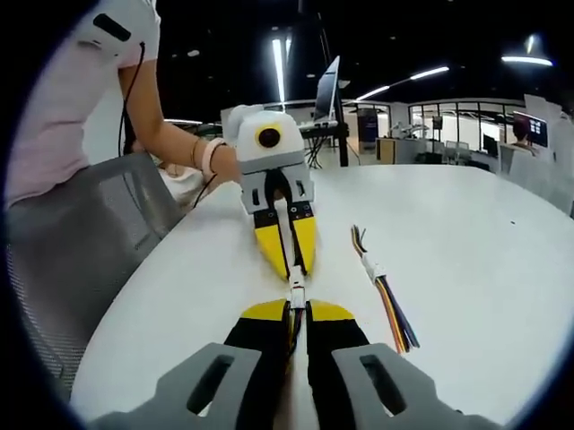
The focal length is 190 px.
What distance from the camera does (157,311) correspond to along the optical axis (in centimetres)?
12.6

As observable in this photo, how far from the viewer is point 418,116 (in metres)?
4.490

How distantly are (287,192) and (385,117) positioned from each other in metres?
6.560

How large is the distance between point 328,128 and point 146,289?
24.22 inches

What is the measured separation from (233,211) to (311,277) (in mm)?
220

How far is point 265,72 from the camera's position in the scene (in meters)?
3.440

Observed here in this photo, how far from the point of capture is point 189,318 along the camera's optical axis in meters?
0.124

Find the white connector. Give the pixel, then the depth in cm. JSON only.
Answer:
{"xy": [296, 289], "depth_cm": 14.2}

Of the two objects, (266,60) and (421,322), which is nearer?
(421,322)

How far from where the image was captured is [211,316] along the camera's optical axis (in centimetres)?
12.7

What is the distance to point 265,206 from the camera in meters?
0.186

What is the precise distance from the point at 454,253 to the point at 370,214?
0.138 m

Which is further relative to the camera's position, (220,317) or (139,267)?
(139,267)

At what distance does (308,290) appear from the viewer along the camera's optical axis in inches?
5.81

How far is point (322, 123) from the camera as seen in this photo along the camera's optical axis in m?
0.523

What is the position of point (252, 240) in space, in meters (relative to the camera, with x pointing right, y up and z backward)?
(-0.050, -0.026, -0.233)

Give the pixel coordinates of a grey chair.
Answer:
(100, 232)

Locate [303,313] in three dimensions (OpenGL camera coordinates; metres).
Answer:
(0.008, -0.067, -0.122)

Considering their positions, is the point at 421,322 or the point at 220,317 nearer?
the point at 421,322
